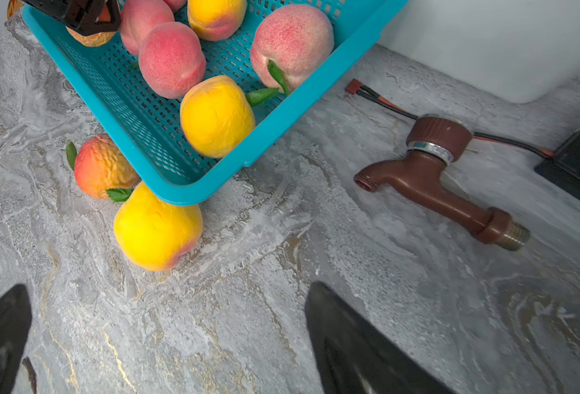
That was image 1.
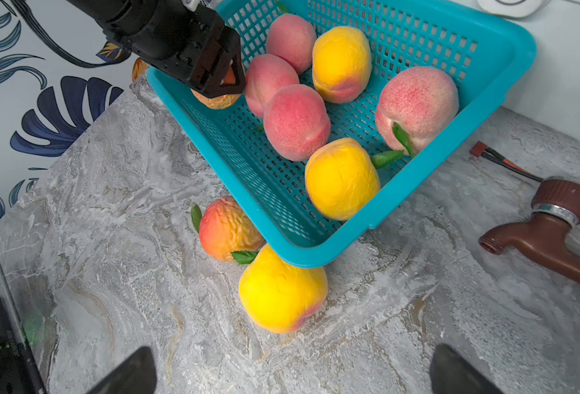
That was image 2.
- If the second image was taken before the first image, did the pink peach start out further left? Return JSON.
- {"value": "no"}
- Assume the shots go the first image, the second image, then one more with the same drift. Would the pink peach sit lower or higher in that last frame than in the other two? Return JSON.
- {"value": "lower"}
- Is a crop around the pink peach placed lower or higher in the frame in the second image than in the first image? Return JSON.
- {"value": "lower"}
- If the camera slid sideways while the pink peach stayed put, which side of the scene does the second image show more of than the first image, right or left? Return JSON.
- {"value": "left"}
